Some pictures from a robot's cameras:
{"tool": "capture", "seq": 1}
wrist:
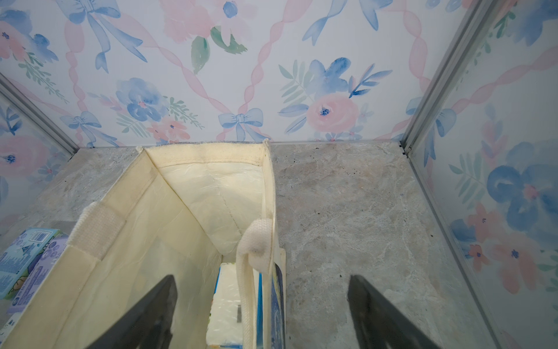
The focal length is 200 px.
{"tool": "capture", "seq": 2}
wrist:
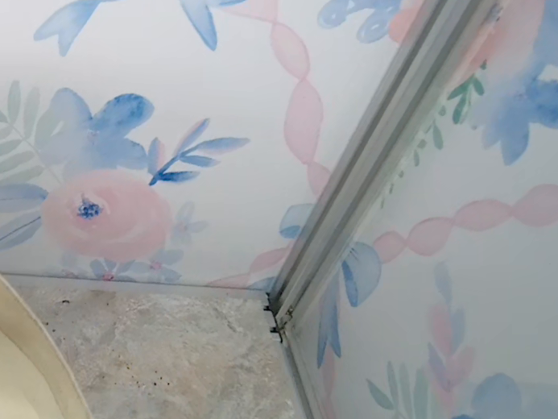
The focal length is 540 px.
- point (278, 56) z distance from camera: 20.5 in
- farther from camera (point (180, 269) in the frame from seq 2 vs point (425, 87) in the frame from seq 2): point (180, 269) in the frame from seq 2
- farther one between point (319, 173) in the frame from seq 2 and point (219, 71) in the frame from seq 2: point (319, 173) in the frame from seq 2
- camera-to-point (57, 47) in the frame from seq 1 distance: 20.0 in
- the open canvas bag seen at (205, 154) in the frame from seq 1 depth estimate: 8.8 in
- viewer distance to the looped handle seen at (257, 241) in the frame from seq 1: 5.7 in
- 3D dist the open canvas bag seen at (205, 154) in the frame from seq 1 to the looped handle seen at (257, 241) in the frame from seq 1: 4.8 in
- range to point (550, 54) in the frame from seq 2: 17.6 in
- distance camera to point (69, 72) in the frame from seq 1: 21.7 in
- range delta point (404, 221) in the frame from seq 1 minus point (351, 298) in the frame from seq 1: 13.7 in
